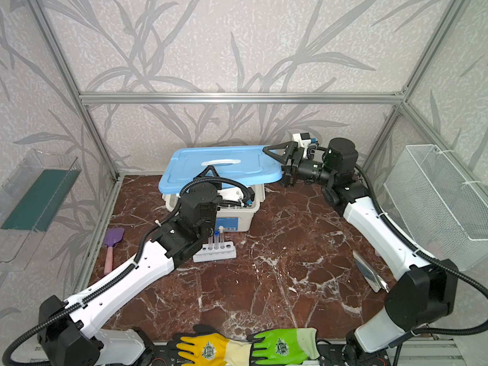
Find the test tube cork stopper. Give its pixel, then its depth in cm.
(221, 227), 86.2 cm
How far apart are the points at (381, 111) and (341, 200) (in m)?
0.674
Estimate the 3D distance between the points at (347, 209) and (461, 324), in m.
0.575
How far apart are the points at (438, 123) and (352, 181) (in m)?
0.472
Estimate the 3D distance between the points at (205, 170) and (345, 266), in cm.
64.5
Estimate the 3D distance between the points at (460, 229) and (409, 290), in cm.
31.4
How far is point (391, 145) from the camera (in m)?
1.094
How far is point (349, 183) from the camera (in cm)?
61.8
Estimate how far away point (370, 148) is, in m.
1.181
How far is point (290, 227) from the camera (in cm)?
106.2
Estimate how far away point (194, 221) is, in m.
0.519
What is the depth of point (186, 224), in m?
0.536
